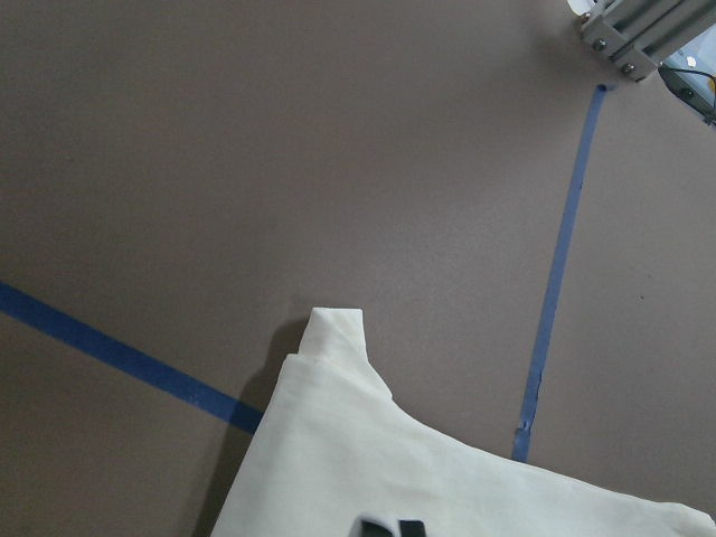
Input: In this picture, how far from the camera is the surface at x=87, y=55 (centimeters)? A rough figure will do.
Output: 25 cm
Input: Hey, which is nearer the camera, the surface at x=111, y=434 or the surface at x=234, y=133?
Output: the surface at x=111, y=434
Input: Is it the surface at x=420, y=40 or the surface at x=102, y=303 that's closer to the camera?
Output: the surface at x=102, y=303
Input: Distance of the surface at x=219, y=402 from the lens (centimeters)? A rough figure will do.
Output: 22 cm
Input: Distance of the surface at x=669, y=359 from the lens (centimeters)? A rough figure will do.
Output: 35 cm
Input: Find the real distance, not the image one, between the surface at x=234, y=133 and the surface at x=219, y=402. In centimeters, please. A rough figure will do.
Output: 14 cm
